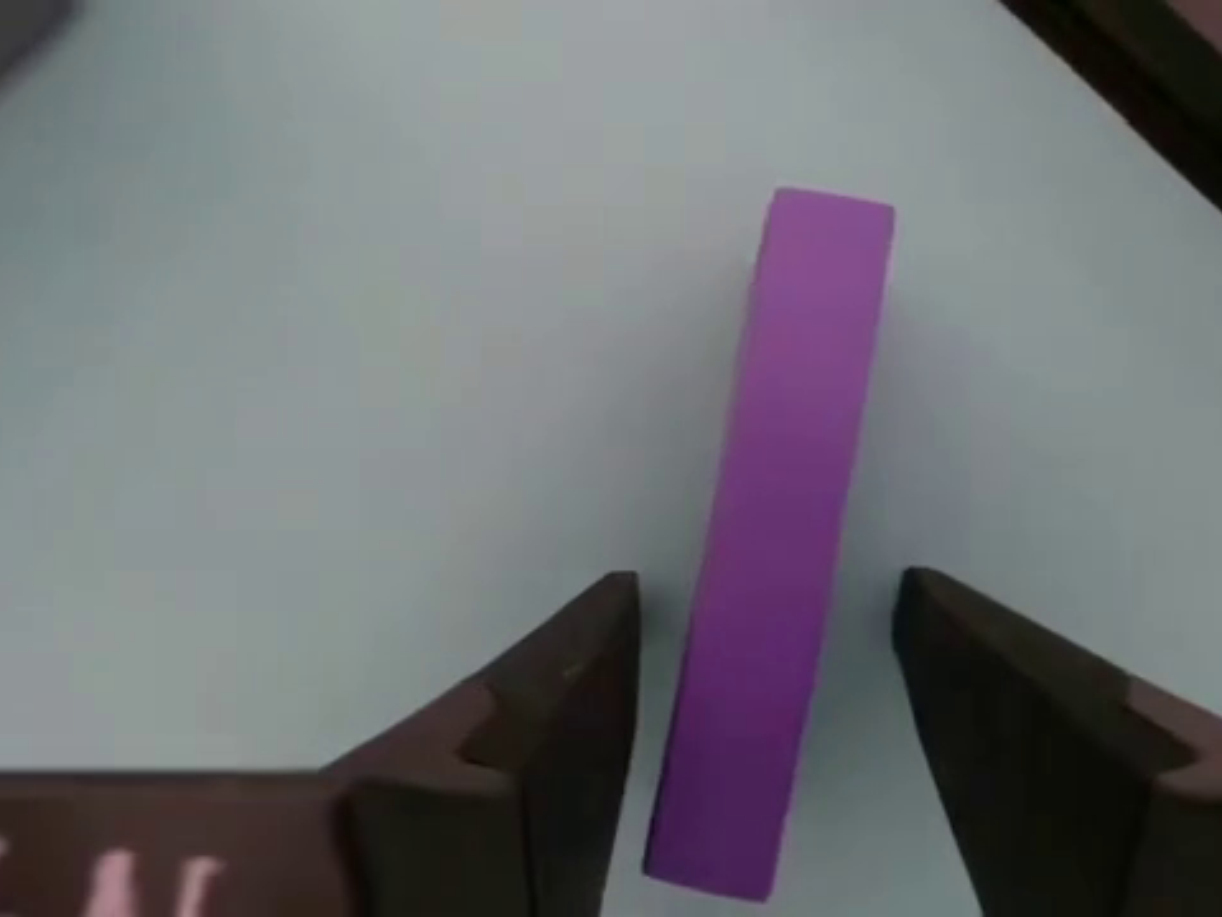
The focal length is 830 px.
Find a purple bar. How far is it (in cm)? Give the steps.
Pixel: (793, 482)
Opposite edges: (709, 532), (839, 556)
Apparent size = sqrt((839 - 709)**2 + (556 - 532)**2) = 132 px
Real size ~ 1.1 cm
Depth = focal length * real size / apparent size = 830 * 1.1 / 132 = 6.9 cm
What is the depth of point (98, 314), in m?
0.104
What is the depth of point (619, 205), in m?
0.101
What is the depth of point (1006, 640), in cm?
8.0
